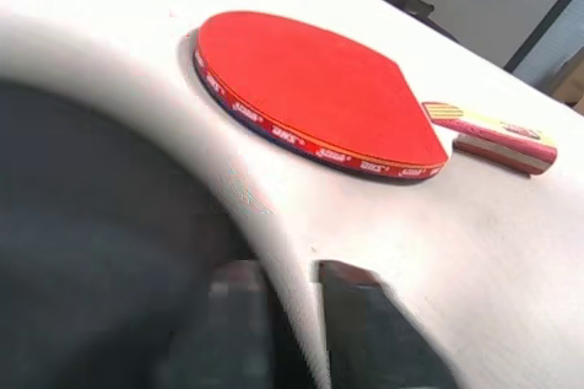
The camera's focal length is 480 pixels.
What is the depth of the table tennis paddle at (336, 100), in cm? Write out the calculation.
Physical span ≈ 17.3 cm
Opposite edges: (194, 47), (437, 138)
Apparent span = √((437 - 194)² + (138 - 47)²) = 259 px
Distance = focal length × physical span / apparent span = 480 × 17.3 / 259 = 32.1 cm
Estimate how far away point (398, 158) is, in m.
0.28
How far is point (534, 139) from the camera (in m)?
0.36
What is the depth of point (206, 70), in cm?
28.5
